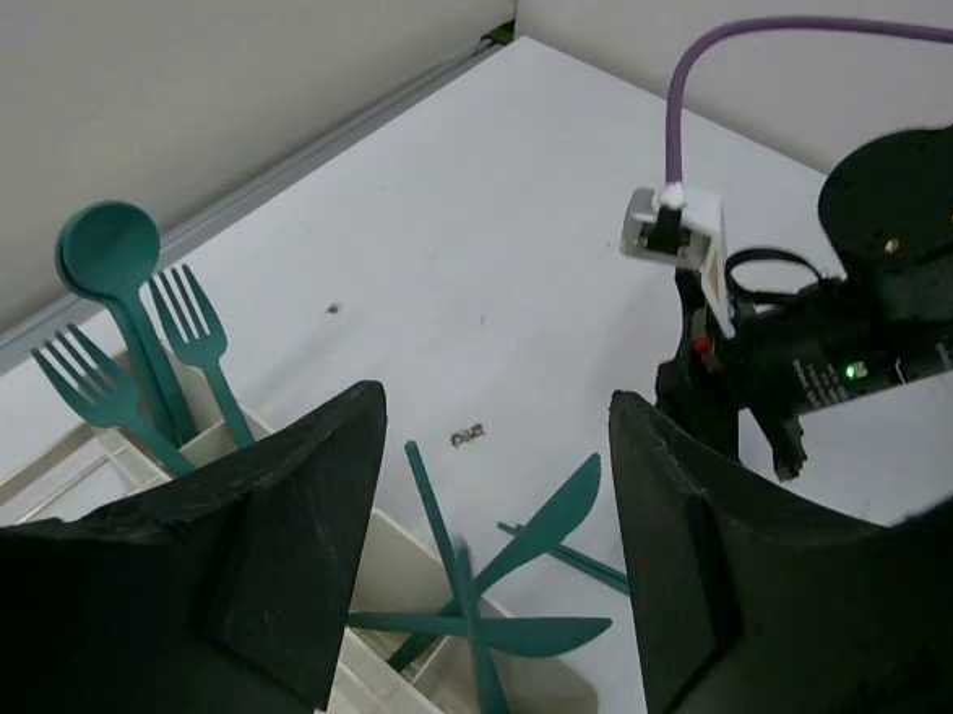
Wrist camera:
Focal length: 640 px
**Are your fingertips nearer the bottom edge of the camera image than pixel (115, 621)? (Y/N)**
N

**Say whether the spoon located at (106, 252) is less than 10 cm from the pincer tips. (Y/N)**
N

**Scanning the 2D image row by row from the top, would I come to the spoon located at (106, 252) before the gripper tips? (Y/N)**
Y

